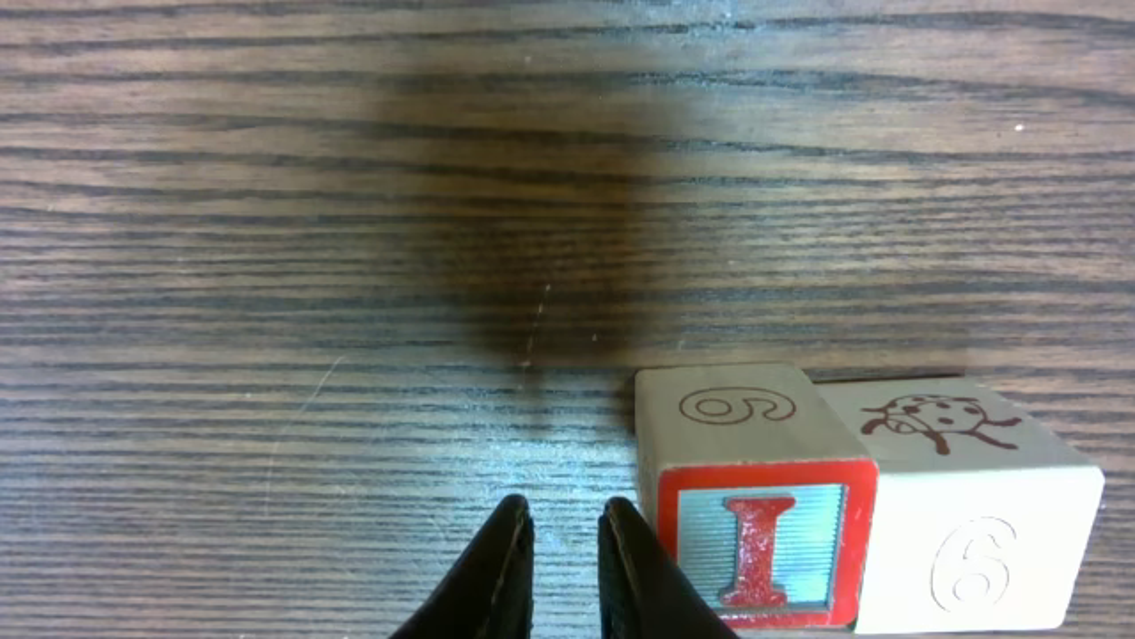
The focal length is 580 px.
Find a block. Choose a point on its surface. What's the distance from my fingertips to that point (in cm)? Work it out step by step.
Where the fingertips would meet: pixel (561, 528), depth ≈ 9.5 cm
Block: pixel (986, 503), depth ≈ 7.9 cm
Ahead = object depth - fingertip depth = 7.9 - 9.5 = -1.6 cm
Right of the fingertips ≈ 5.9 cm
Down from the fingertips ≈ -0.9 cm
Distance = sqrt(ahead^2 + right^2 + down^2) = sqrt((-1.6)^2 + 5.9^2 + (-0.9)^2) = 6.2 cm
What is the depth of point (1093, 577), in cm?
11.8
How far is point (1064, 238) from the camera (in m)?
0.095
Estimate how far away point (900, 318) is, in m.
0.100
